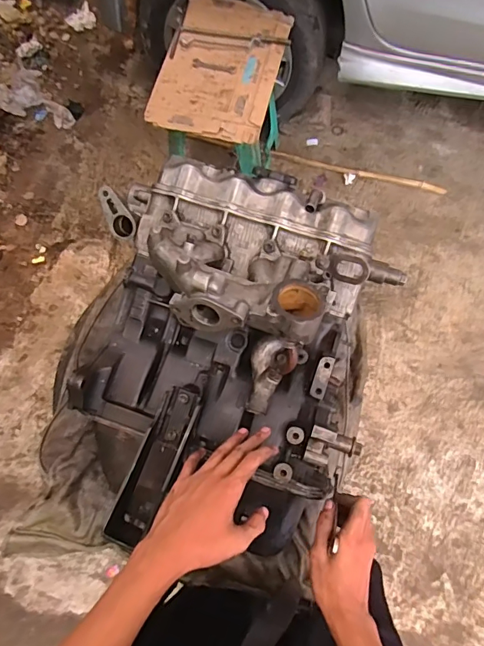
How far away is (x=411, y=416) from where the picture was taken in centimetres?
130.0

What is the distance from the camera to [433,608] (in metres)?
1.14

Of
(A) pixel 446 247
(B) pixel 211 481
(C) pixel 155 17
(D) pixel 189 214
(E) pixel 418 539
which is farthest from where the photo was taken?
(A) pixel 446 247

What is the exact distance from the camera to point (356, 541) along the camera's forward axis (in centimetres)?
49.2

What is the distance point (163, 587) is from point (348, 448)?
33.0 cm

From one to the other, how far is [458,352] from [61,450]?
1.14m

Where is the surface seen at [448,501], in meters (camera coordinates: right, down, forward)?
(0.560, 0.485, 1.221)

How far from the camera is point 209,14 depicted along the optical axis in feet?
3.82

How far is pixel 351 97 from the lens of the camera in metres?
1.72

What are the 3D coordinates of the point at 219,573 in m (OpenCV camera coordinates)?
(-0.033, 0.372, 0.668)

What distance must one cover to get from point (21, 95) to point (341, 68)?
3.620 feet

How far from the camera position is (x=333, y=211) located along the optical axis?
0.60 m

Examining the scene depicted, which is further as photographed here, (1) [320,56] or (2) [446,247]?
(2) [446,247]

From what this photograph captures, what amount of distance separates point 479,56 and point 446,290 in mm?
635

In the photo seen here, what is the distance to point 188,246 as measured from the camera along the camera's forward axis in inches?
22.03

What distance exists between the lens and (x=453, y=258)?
1439 millimetres

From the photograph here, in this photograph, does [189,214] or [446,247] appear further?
[446,247]

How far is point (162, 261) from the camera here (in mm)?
563

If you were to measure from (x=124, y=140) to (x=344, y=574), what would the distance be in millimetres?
1533

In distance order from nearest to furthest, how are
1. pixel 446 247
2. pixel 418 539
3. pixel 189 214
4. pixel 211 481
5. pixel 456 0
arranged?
1. pixel 211 481
2. pixel 189 214
3. pixel 456 0
4. pixel 418 539
5. pixel 446 247

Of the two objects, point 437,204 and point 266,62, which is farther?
point 437,204

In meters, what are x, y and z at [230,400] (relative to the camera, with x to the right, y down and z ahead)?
(-0.015, 0.104, 0.606)

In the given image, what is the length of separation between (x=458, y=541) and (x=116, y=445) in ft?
3.34
